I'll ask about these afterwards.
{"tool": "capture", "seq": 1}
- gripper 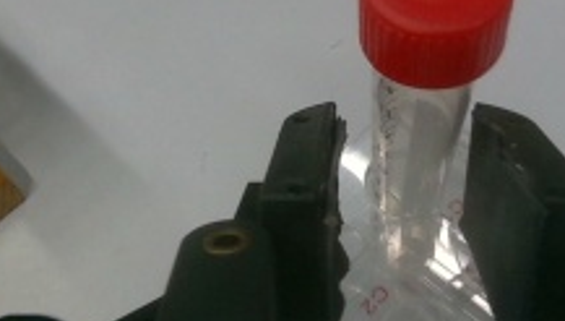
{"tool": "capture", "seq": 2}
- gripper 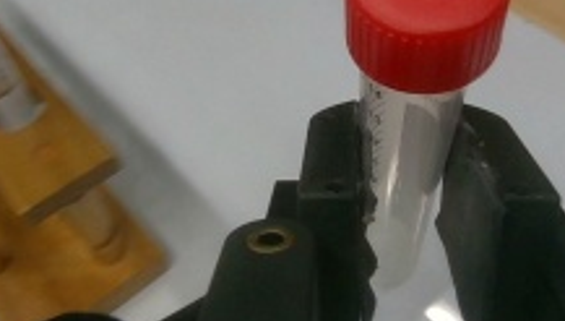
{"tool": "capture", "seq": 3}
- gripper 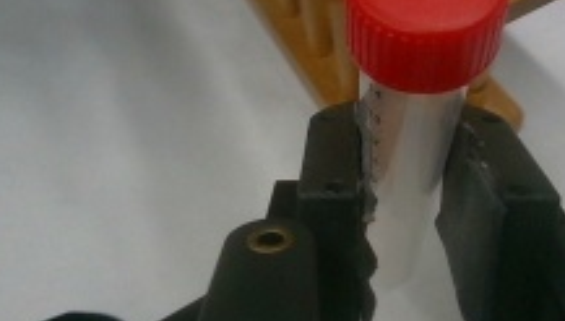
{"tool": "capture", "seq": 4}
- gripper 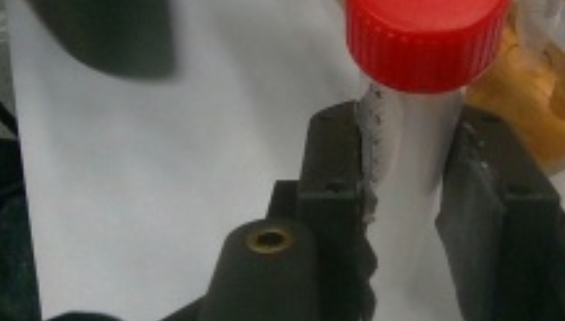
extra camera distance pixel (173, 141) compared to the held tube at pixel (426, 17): 20.1 centimeters
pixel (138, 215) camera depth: 23.6 centimeters
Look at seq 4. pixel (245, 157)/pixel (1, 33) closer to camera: pixel (245, 157)
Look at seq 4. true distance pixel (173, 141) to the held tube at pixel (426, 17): 21.0 centimeters
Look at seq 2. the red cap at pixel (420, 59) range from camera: 5.4 centimeters
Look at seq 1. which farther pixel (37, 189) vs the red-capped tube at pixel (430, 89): pixel (37, 189)
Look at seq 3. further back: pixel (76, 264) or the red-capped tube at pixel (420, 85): pixel (76, 264)
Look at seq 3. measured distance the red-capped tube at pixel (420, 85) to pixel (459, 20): 0.8 centimeters
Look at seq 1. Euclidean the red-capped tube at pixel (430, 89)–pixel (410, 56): 0.9 centimeters
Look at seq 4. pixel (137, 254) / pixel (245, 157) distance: 5.7 centimeters
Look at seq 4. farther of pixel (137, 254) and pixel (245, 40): pixel (245, 40)
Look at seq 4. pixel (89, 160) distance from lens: 25.4 centimeters
